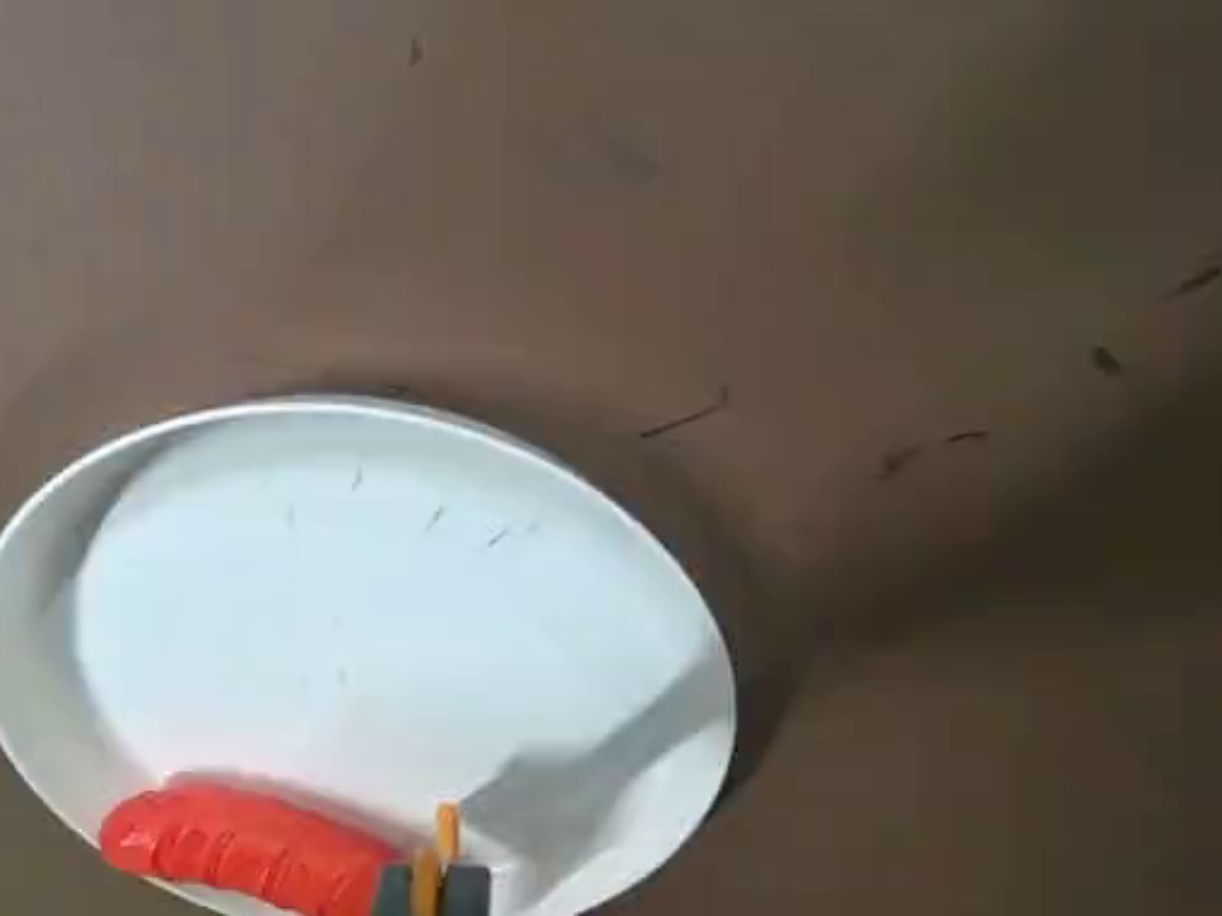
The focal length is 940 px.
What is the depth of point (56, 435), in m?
0.207
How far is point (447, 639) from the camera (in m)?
0.231
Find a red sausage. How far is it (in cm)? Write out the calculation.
Location: (271, 849)
Edge pixels: (236, 889), (264, 794)
Size in the image = sqrt((264 - 236)^2 + (889 - 794)^2) = 99 px
True size: about 2.6 cm
Depth = focal length * true size / size in the image = 940 * 2.6 / 99 = 24.7 cm
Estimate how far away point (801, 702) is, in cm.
24.2
